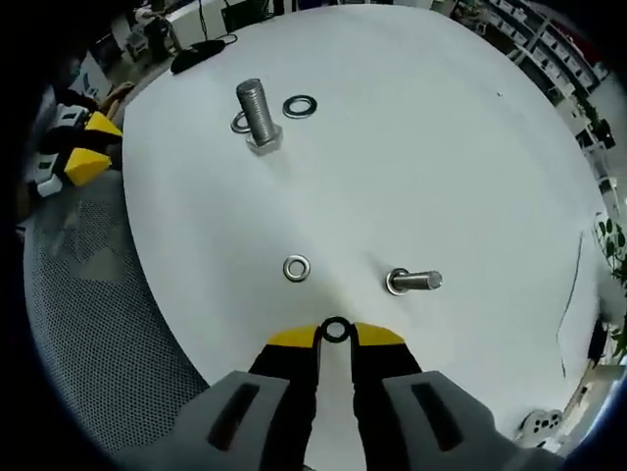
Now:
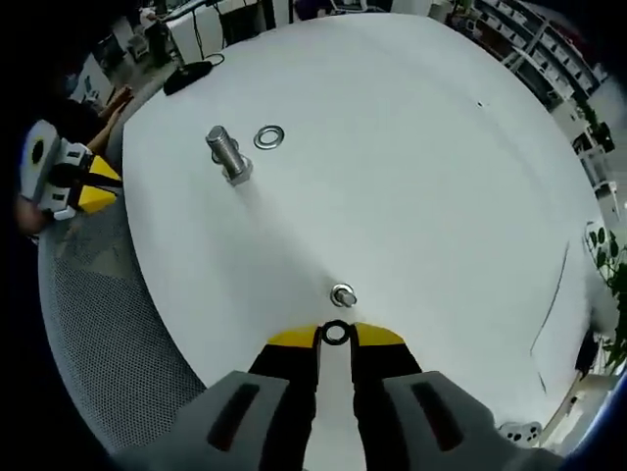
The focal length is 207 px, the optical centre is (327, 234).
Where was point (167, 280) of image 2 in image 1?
[172, 269]
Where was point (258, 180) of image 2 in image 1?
[289, 148]
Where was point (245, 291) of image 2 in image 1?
[276, 279]
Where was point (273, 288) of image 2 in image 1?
[313, 274]
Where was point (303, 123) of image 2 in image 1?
[335, 95]
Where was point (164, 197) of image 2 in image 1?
[171, 173]
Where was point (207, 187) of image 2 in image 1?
[225, 158]
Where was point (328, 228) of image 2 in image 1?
[375, 202]
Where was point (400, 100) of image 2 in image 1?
[427, 83]
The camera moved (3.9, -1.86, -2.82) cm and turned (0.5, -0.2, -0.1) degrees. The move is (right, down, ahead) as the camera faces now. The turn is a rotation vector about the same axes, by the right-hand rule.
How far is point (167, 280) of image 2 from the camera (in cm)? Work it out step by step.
Same point in image 1: (172, 269)
Lens distortion: too large to triangulate
Estimated depth ~ 17.6 cm
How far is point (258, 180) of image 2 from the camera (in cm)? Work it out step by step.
Same point in image 1: (289, 148)
Lens distortion: too large to triangulate
Estimated depth ~ 20.4 cm
